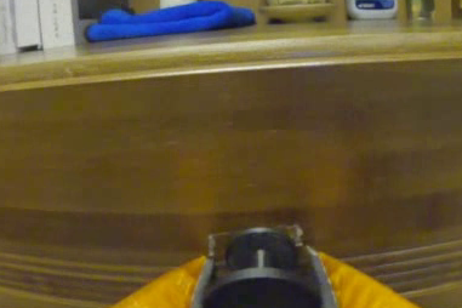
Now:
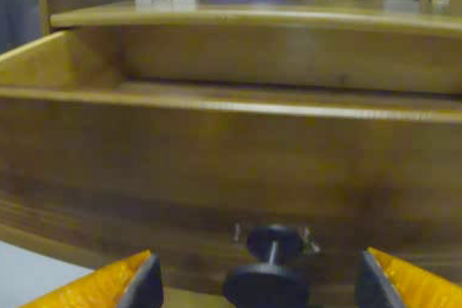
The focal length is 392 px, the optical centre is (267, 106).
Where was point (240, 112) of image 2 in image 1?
moved
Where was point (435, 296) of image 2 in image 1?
on the gripper
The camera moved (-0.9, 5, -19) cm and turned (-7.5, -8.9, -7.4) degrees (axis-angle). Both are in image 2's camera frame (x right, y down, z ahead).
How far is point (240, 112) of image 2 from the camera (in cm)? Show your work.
Match in image 1: it moved, so can't triangulate
Depth by eye ~ 13.3 cm
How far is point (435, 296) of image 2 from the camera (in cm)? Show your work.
Match in image 1: it moves with the camera, so can't triangulate
Depth by eye ~ 10.0 cm
